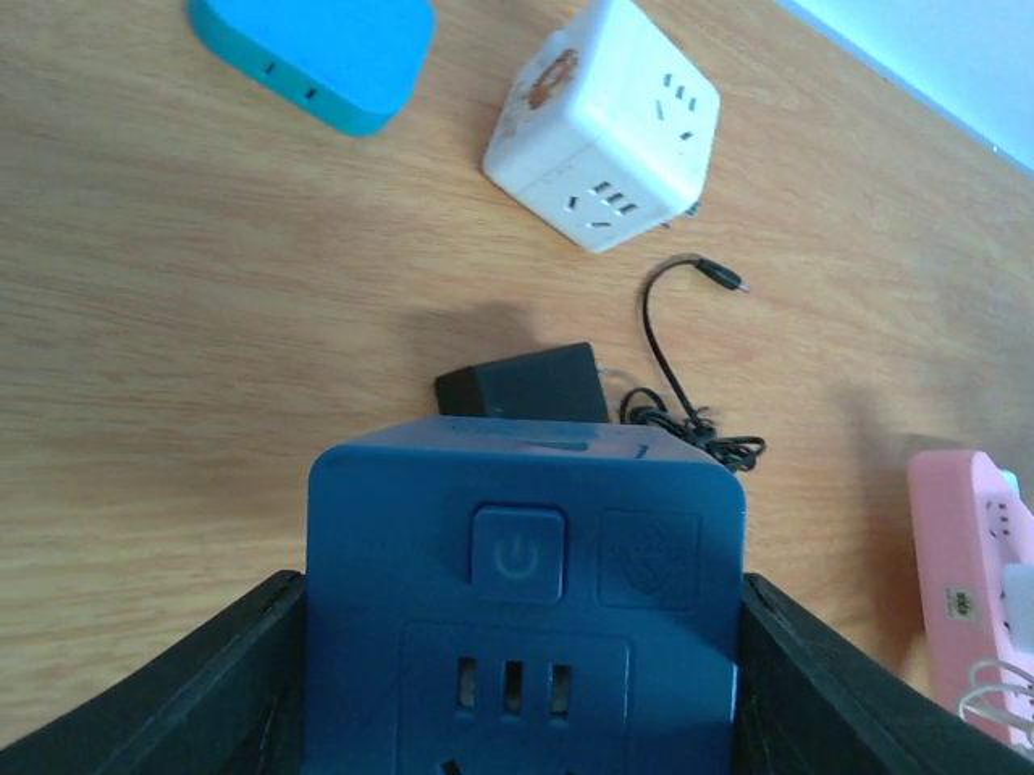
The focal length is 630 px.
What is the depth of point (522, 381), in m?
0.193
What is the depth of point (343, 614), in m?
0.083
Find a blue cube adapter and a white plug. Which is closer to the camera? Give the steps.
Blue cube adapter: at (522, 585), depth ~ 8.1 cm
White plug: at (601, 144), depth ~ 19.4 cm
Compare the depths: 8.1 < 19.4
Answer: blue cube adapter
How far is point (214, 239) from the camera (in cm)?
17.2
